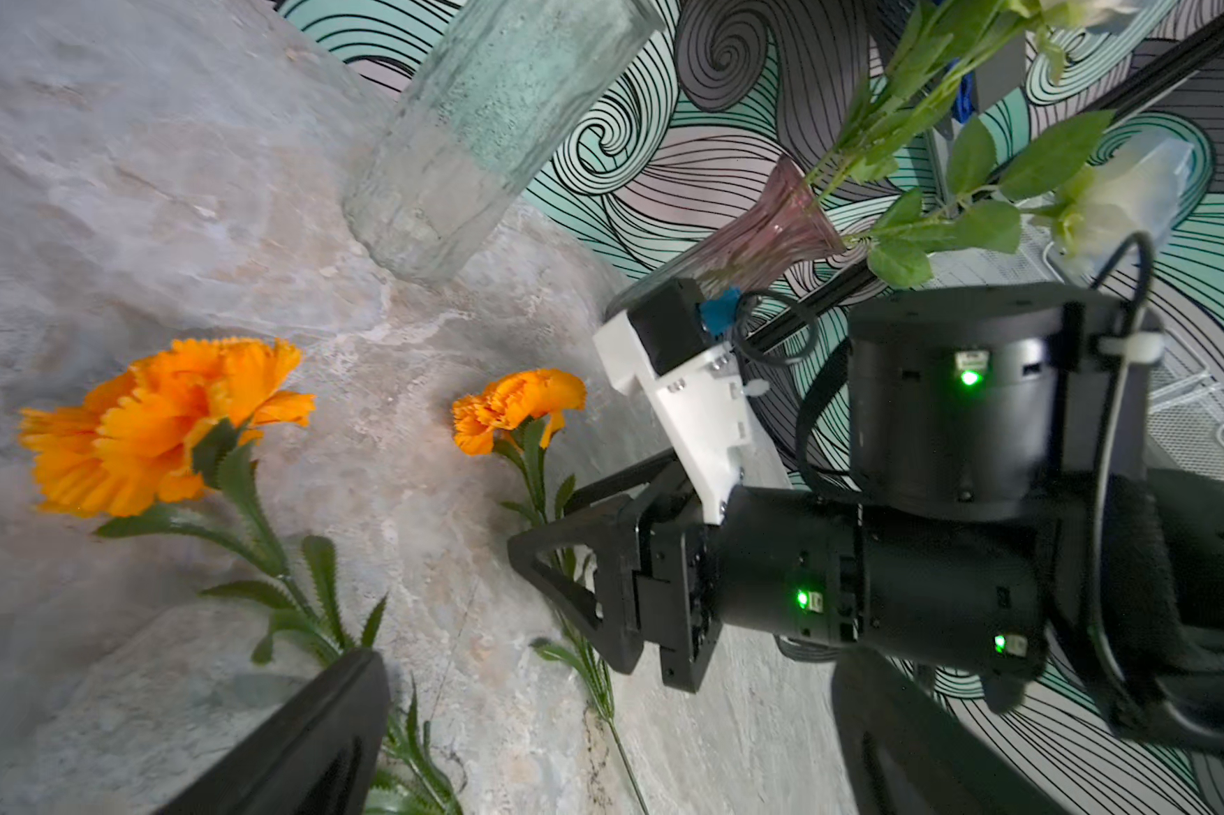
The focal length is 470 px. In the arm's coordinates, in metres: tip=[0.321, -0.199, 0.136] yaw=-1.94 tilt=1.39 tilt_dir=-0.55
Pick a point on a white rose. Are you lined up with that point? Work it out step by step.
White rose: pixel (1122, 197)
Where the gripper would land, going straight down: (326, 788)
Gap right in the image ≈ 0.242 m
Gap up in the image ≈ 0.278 m
Image right, in the arm's axes = (cos(yaw), sin(yaw)) = (cos(-1.94), sin(-1.94)) = (-0.361, -0.933)
Image up, in the arm's axes = (-sin(yaw), cos(yaw)) = (0.933, -0.361)
Move = gap right × image right + gap up × image up = 0.242 × (-0.361, -0.933) + 0.278 × (0.933, -0.361) = (0.172, -0.326) m
Target = tip + move = (0.321, -0.199) + (0.172, -0.326) = (0.493, -0.525) m
Distance to move = √(0.172² + (-0.326)²) = 0.369 m
Lined up (within 0.02 m)? 0.369 ≥ 0.02, so no
